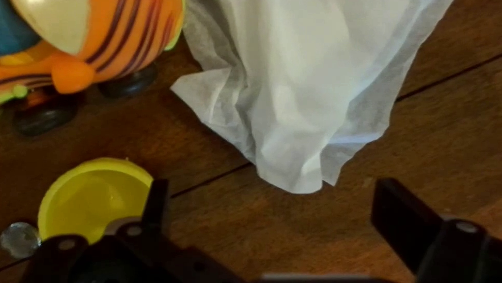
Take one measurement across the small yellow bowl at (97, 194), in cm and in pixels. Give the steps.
Real size ≈ 5.9 cm
Edges: (39, 231), (144, 170)
Size in the image = √((144 − 39)² + (231 − 170)²) = 121 px
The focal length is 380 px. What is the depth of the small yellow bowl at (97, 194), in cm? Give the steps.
Distance = focal length × real size ÷ size in the image = 380 × 5.9 ÷ 121 = 18.5 cm
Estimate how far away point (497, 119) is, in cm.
23.6
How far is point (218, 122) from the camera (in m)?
0.19
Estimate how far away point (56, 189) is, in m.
0.18
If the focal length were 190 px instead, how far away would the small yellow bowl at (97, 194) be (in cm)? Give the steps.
Distance = focal length × real size ÷ size in the image = 190 × 5.9 ÷ 121 = 9.3 cm
